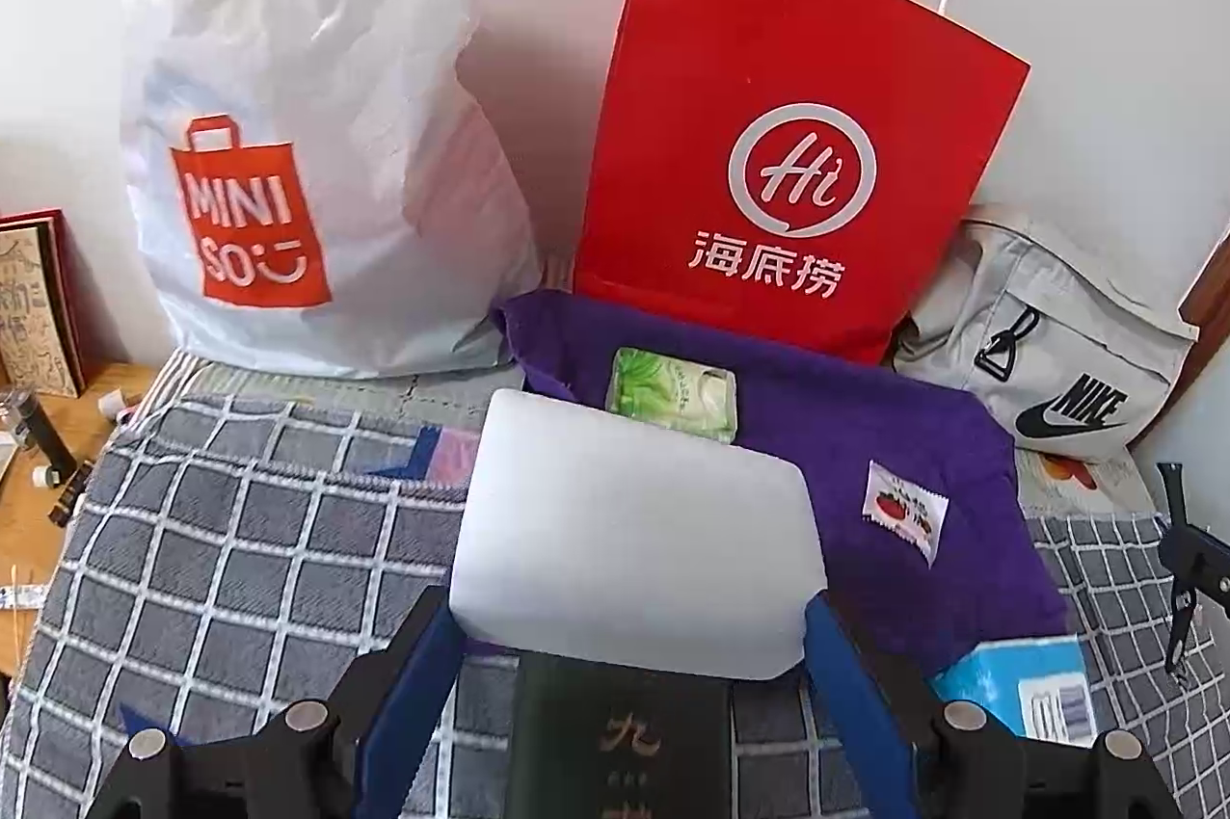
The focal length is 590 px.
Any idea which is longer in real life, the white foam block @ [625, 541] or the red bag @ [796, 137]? the red bag
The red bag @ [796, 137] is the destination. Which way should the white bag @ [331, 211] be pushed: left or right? right
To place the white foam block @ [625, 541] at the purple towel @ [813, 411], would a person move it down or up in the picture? up
